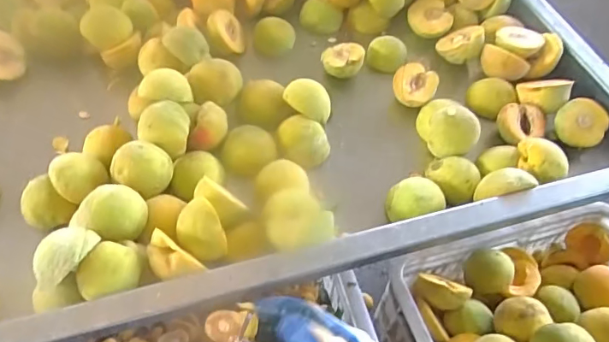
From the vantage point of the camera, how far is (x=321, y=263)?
16.46 inches

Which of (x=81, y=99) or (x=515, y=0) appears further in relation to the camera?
(x=515, y=0)

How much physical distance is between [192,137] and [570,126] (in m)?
0.43

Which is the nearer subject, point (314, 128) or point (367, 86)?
point (314, 128)

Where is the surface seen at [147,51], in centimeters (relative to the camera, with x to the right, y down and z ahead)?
(-18.6, -14.2, 57.2)

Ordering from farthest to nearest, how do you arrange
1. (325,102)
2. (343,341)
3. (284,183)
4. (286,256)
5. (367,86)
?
(367,86) → (325,102) → (284,183) → (286,256) → (343,341)

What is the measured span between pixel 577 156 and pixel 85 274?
0.55m

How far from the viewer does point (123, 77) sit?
608 millimetres

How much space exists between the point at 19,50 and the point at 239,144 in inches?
11.99

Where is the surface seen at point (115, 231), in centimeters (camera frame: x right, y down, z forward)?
(-16.8, 5.4, 42.8)

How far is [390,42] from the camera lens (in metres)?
0.64

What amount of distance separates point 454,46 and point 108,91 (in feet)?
1.44

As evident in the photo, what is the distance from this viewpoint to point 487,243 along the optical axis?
2.112 ft

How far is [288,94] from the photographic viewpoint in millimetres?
538

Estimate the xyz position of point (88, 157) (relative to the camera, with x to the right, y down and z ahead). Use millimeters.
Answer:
(-213, -13, 476)

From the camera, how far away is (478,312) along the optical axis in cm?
60.2

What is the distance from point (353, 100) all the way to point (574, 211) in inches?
13.45

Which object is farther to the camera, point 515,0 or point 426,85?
point 515,0

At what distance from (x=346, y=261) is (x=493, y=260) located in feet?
0.99

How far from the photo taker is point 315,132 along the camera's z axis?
1.725 feet

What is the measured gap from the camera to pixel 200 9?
2.147 feet

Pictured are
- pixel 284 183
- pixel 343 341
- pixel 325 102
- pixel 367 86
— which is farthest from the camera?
pixel 367 86

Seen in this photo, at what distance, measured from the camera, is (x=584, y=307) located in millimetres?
618
